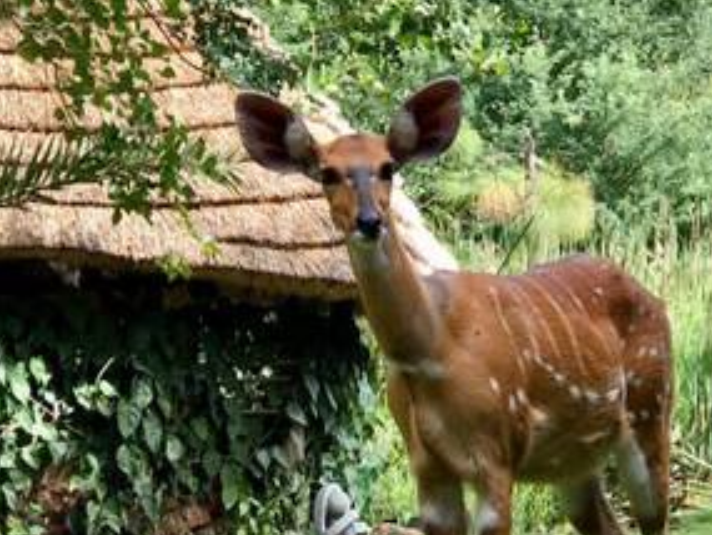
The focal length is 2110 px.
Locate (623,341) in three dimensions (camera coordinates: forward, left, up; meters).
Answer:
(5.85, -0.75, -0.21)

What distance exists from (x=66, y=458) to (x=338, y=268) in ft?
6.63

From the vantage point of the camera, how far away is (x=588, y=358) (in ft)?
18.2

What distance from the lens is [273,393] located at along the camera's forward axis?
13.7m

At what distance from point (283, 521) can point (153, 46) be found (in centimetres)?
525

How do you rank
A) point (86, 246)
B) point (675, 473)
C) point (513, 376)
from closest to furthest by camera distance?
point (513, 376) → point (86, 246) → point (675, 473)

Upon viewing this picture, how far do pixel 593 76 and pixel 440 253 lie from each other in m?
13.8

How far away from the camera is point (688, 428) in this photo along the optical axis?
606 inches

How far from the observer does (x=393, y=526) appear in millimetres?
13620

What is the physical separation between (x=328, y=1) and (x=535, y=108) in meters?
17.7

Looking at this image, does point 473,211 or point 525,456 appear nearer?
point 525,456

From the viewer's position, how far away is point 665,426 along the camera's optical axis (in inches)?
230

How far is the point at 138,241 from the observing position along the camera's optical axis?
1239 centimetres

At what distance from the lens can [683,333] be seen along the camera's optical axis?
51.5 feet

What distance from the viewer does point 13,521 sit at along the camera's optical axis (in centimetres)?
1290

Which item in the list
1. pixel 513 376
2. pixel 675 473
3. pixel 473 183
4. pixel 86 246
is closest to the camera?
pixel 513 376

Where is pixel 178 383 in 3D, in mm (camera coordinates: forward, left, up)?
(13311, 1111, -728)

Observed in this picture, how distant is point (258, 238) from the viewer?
1287cm

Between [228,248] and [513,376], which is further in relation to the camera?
[228,248]

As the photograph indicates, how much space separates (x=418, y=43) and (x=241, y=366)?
3827 millimetres

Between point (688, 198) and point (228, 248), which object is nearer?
point (228, 248)

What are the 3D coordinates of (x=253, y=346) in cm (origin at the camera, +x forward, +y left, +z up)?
(1374, 66, -51)

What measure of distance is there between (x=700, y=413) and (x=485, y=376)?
1041 cm
